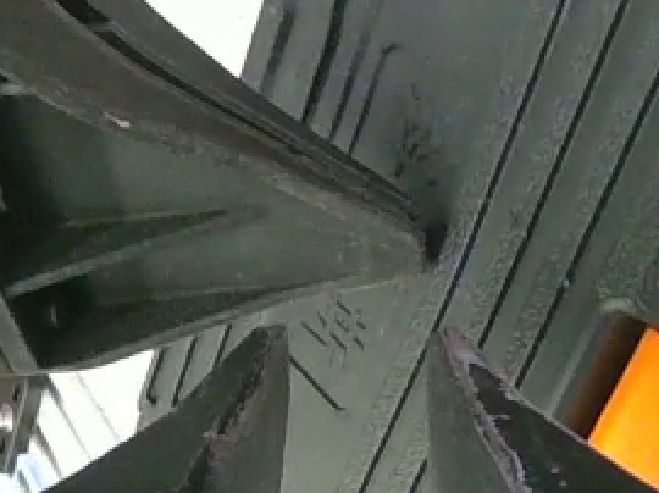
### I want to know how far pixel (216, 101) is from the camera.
Pixel (216, 101) sits about 0.173 metres away.

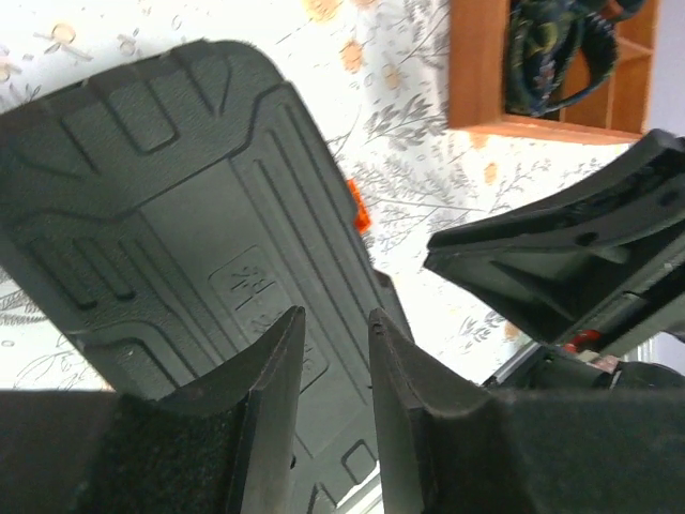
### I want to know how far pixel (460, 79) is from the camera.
Pixel (460, 79) sits about 0.321 metres away.

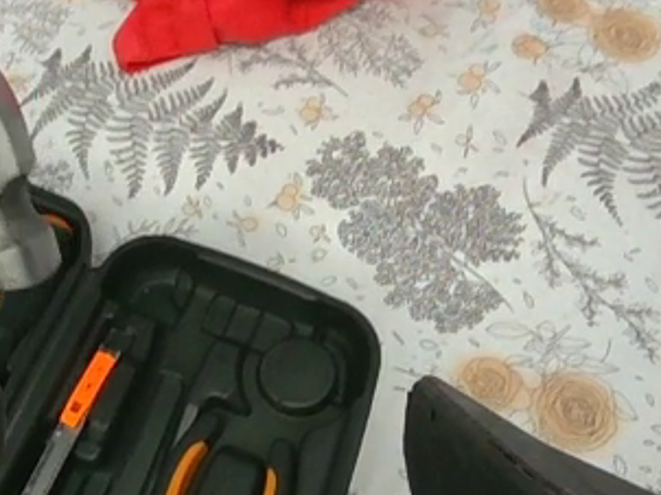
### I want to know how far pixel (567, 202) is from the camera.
Pixel (567, 202) sits about 0.476 metres away.

